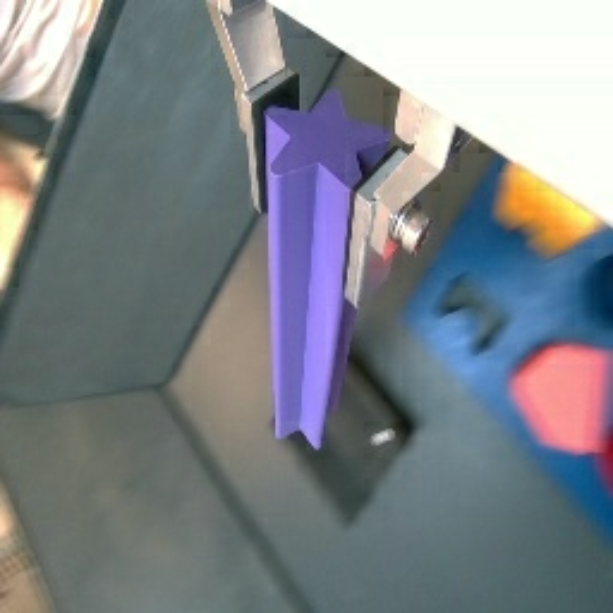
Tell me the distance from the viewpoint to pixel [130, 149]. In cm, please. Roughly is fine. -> 42 centimeters
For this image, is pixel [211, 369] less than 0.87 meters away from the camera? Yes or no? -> Yes
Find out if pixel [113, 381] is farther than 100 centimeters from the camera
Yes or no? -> No
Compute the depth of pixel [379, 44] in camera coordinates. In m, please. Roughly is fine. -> 0.08 meters
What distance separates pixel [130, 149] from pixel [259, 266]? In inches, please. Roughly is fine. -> 7 inches
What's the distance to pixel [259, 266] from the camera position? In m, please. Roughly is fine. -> 0.47 meters
